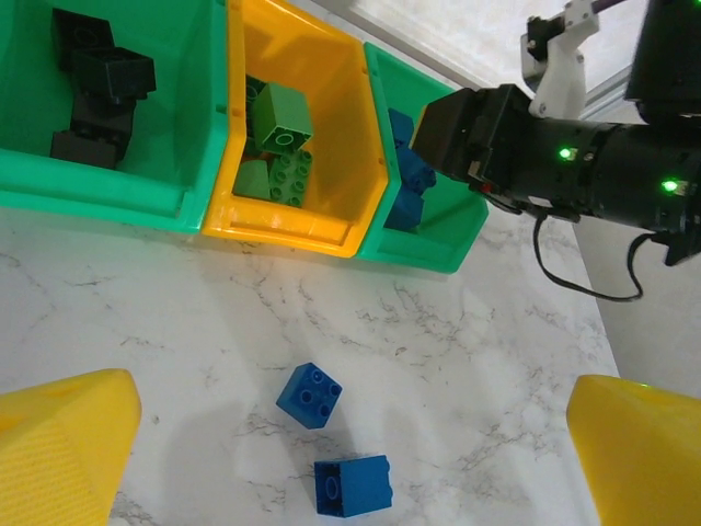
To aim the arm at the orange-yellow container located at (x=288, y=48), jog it 0.056 m left and 0.052 m up.
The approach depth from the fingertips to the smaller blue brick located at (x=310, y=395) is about 0.132 m.
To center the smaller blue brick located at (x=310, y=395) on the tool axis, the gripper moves 0.029 m left and 0.141 m down.
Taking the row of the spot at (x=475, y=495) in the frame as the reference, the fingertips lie above it.
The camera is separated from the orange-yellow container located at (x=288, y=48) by 0.344 m.
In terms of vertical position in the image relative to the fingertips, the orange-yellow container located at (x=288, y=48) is further up.
